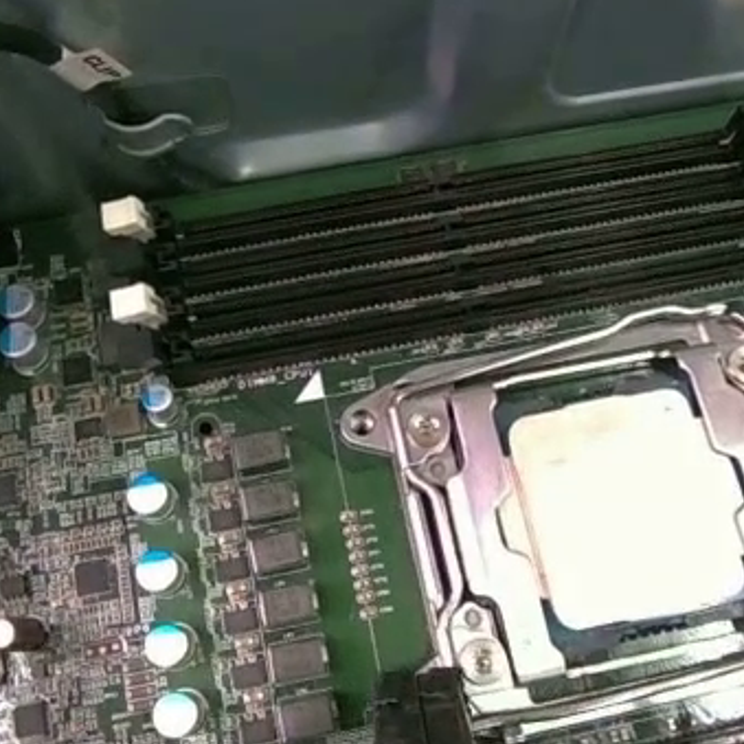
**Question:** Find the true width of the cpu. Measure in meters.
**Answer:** roughly 0.045 m

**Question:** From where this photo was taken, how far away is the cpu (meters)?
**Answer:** roughly 0.171 m

